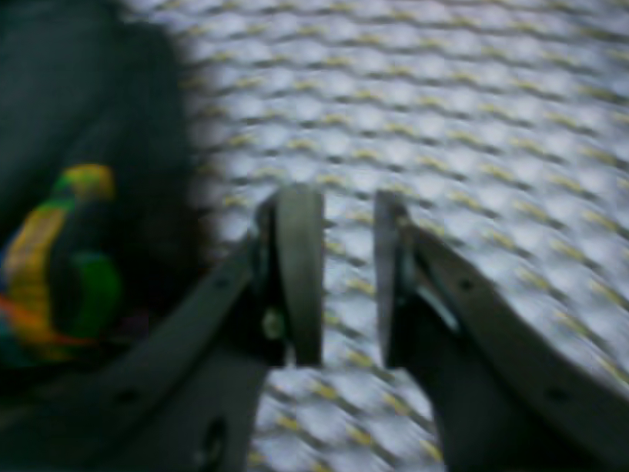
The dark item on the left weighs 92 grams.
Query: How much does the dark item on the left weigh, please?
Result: 92 grams
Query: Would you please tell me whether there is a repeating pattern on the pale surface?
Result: Yes, the pale surface has a repeating pattern.
Query: What's the range from the camera to the point seen at (506, 165)? [centimetres] Tell me briefly.
Result: 24.2 cm, roughly.
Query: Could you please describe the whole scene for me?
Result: Two dark gripper fingers reach in from the bottom of a blurry view, over a pale surface with a repeating pattern of yellowish marks. On the left is a dark, soft-looking item with a patch of bright colours, including yellow, green and orange.
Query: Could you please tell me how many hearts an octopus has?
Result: Three hearts
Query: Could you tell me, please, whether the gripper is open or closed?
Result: The gripper is open, with a gap between its fingers.
